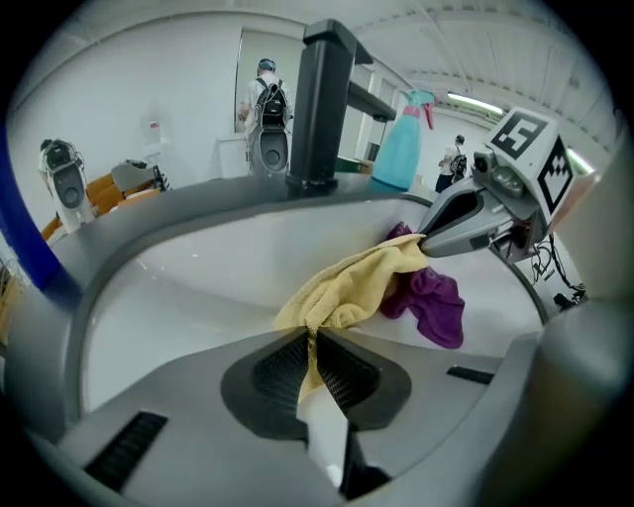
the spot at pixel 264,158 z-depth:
1.43 m.
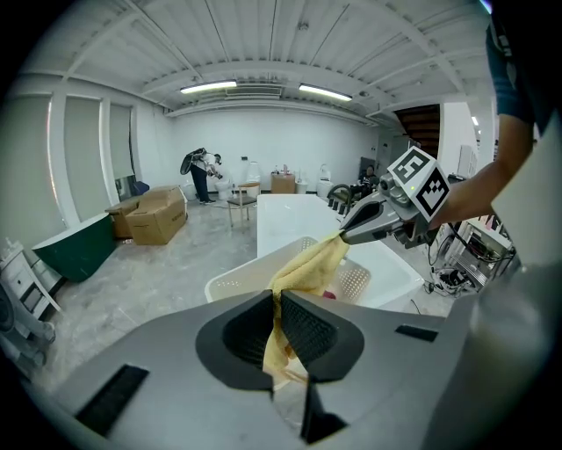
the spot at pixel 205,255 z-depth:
1.44 m.
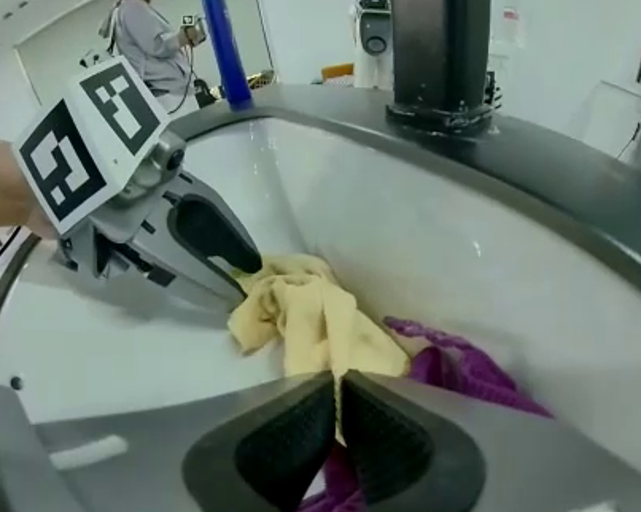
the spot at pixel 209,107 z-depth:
0.38 m.
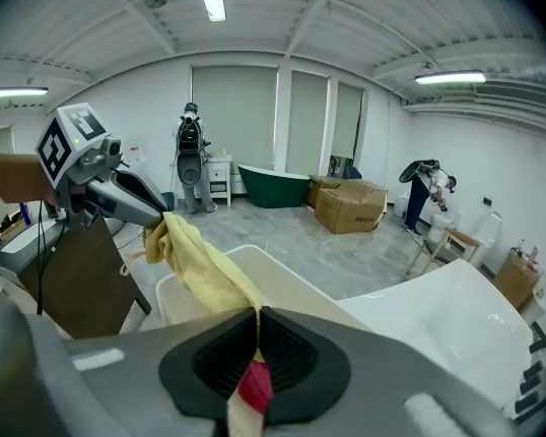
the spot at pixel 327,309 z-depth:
0.25 m.
